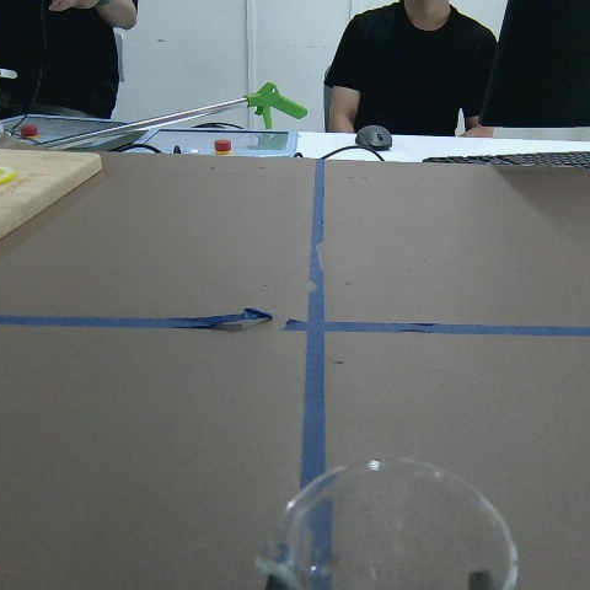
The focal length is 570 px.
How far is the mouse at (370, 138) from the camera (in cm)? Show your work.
True size ≈ 7.8 cm
Opposite edges: (355, 138), (391, 138)
Apparent size = 391 - 355 = 36 px
Depth = focal length × true size / apparent size = 570 × 7.8 / 36 = 123.5 cm
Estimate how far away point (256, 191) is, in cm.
56.3
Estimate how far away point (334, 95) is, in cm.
168.1
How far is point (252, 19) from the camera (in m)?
2.323
